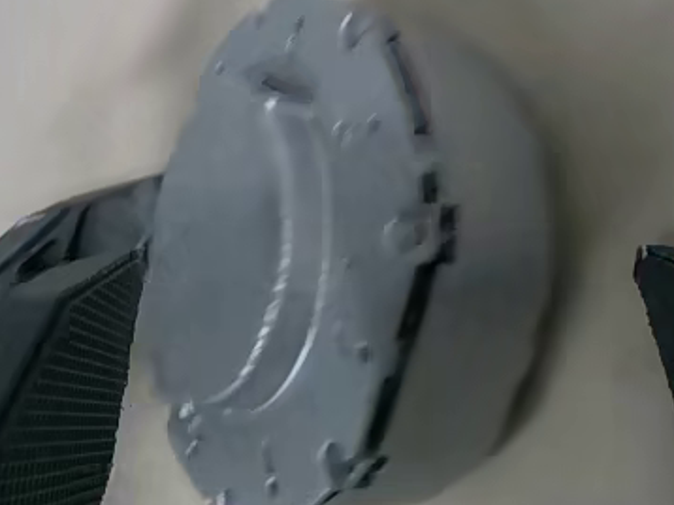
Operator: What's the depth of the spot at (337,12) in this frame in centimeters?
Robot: Looks like 10.4 centimetres.
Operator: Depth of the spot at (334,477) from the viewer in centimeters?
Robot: Roughly 9.9 centimetres from the viewpoint.
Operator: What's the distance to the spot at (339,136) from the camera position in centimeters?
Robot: I'd say 10.2 centimetres.
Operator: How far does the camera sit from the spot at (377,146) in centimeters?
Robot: 9.7 centimetres, roughly.
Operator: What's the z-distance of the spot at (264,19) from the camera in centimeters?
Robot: Looks like 11.7 centimetres.
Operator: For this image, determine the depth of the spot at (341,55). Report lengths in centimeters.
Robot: The spot at (341,55) sits about 10.3 centimetres away.
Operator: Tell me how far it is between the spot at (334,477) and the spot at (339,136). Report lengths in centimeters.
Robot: Roughly 4.5 centimetres in a straight line.
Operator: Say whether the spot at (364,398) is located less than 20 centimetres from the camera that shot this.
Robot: yes
